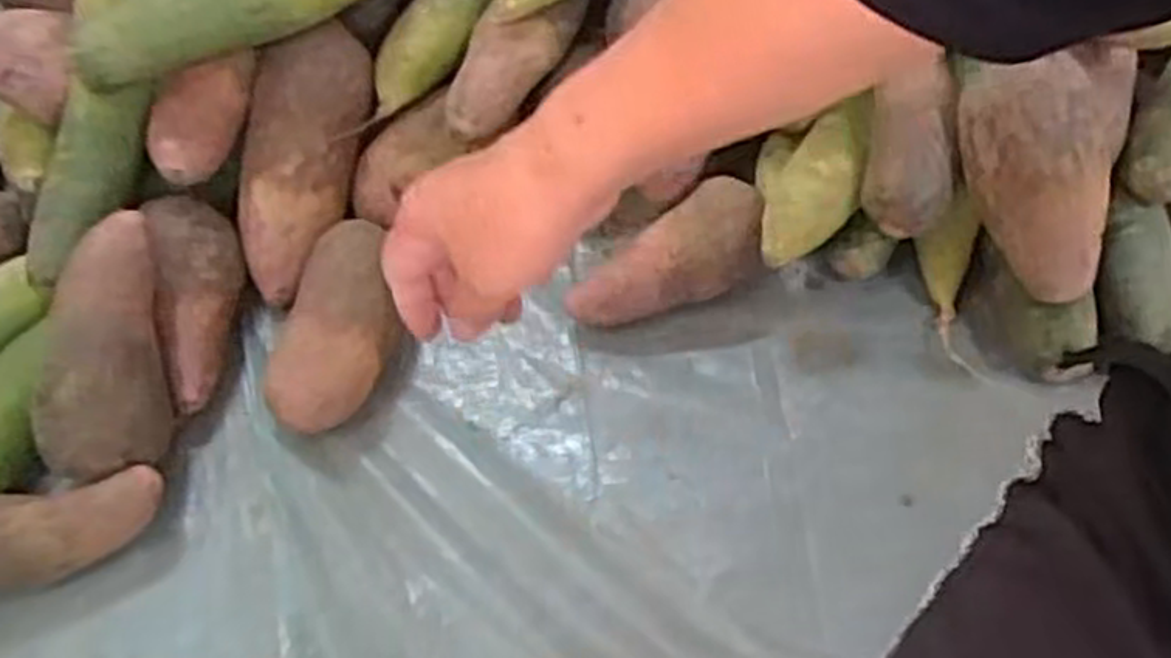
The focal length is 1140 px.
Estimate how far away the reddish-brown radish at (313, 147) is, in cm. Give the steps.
Edge pixels: (328, 23), (274, 308)
Physical size ~ 19.0 cm
Apparent size = sqrt((328 - 274)**2 + (308 - 23)**2) = 290 px
Depth = focal length * physical size / apparent size = 1140 * 19.0 / 290 = 74.7 cm
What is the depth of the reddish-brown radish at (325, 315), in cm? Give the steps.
Edge pixels: (382, 229), (293, 431)
Physical size ~ 14.1 cm
Apparent size = sqrt((382 - 293)**2 + (431 - 229)**2) = 221 px
Depth = focal length * physical size / apparent size = 1140 * 14.1 / 221 = 72.7 cm
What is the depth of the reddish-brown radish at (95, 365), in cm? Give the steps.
Edge pixels: (91, 229), (125, 470)
Physical size ~ 14.4 cm
Apparent size = sqrt((125 - 91)**2 + (470 - 229)**2) = 243 px
Depth = focal length * physical size / apparent size = 1140 * 14.4 / 243 = 67.6 cm
